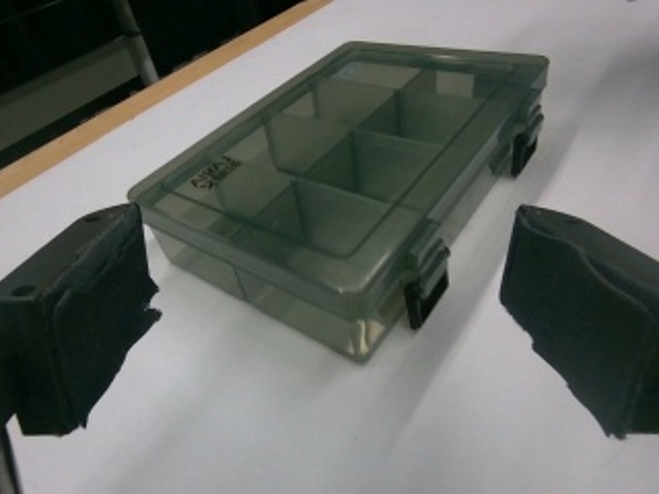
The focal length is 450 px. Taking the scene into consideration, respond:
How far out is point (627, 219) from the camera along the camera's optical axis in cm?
22.2

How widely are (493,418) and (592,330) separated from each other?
0.305ft

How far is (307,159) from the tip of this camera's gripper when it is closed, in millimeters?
163

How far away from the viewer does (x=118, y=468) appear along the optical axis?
0.158m

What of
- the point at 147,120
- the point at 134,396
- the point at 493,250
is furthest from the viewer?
the point at 147,120

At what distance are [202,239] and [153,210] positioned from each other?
0.034 m

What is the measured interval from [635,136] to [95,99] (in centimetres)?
182.9

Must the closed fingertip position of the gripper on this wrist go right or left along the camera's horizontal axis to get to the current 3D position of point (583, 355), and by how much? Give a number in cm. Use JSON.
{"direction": "right", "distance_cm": 4.7}

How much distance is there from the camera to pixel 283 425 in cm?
16.4

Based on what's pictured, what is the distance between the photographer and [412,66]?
290 millimetres

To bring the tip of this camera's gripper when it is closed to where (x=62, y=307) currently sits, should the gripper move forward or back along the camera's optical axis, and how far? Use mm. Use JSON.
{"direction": "back", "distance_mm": 41}

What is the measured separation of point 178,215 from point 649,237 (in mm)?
212

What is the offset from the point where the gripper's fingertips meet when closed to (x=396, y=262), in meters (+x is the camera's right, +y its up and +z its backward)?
(0.027, -0.010, -0.052)

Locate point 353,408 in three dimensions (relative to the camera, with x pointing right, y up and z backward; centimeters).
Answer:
(0.8, -6.0, -16.6)

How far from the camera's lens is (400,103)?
262mm

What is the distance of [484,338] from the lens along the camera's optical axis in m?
0.182

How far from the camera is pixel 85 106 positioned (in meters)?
1.741

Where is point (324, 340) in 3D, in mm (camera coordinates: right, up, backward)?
(-2, -39, -185)

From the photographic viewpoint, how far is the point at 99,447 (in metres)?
0.165

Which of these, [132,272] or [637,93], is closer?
[132,272]

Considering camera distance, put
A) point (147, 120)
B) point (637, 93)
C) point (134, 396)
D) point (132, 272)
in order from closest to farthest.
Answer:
1. point (132, 272)
2. point (134, 396)
3. point (637, 93)
4. point (147, 120)

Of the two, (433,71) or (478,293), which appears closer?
(478,293)

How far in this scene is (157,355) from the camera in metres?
0.195

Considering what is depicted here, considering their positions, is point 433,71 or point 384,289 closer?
point 384,289

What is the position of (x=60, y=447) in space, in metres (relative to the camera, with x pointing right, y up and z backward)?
(-0.105, -0.079, -0.166)

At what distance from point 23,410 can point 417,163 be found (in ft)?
0.630

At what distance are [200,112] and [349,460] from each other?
0.317m
